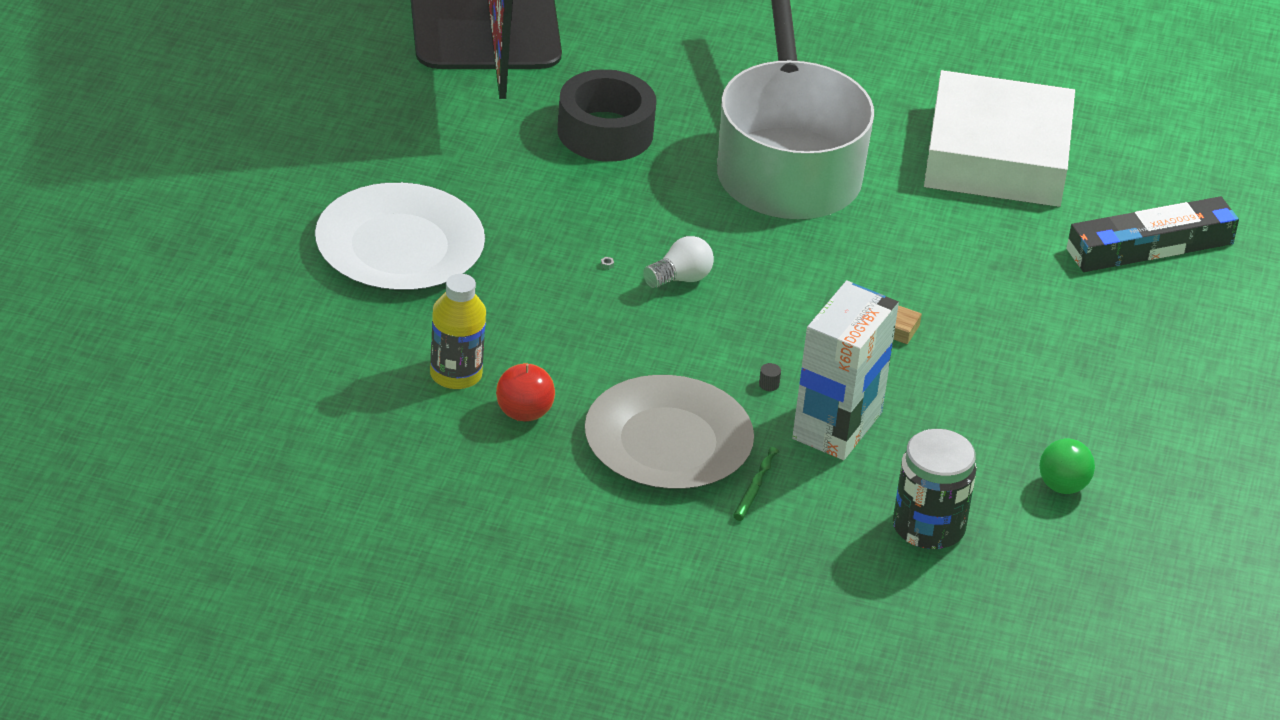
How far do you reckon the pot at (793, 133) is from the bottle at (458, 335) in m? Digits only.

0.60

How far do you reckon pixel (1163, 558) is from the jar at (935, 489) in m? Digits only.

0.26

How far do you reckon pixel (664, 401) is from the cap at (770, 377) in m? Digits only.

0.12

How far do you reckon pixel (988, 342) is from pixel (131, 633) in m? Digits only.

1.00

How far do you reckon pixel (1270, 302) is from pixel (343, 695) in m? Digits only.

1.18

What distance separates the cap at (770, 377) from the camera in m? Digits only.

3.99

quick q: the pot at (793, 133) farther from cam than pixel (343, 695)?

yes

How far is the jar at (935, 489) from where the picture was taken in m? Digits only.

3.78

